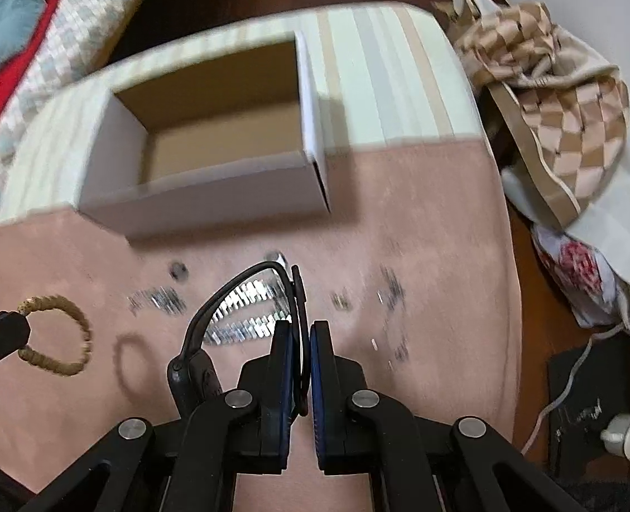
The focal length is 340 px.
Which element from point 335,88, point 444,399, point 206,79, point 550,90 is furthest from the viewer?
point 550,90

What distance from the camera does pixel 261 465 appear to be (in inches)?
2.43

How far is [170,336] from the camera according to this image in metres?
0.239

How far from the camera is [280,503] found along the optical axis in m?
0.190

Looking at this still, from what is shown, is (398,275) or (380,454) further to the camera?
(398,275)

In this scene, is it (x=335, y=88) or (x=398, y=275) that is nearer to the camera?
(x=398, y=275)

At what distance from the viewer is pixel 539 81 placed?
1.623ft

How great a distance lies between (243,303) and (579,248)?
0.550m

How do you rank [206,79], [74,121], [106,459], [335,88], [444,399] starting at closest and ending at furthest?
[106,459] < [444,399] < [206,79] < [335,88] < [74,121]

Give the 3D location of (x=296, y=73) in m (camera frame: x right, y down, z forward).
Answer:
(-0.015, -0.150, 0.256)

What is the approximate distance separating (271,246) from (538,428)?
25.87 inches

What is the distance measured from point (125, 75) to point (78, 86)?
10.9 cm

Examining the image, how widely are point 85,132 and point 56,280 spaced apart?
18.8cm

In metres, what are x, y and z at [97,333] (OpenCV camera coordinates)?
(-0.187, 0.069, 0.250)

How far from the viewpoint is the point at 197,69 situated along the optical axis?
0.240 metres

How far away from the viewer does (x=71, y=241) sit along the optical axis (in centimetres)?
28.6

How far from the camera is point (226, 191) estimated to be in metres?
0.210

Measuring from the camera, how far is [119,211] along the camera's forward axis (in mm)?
222

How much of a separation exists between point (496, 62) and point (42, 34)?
92.9 cm

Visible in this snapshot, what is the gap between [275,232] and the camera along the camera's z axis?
0.250 metres

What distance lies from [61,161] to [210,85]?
237 millimetres

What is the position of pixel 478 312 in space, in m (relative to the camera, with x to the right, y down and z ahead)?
(0.109, 0.038, 0.210)

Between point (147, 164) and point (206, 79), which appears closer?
point (206, 79)
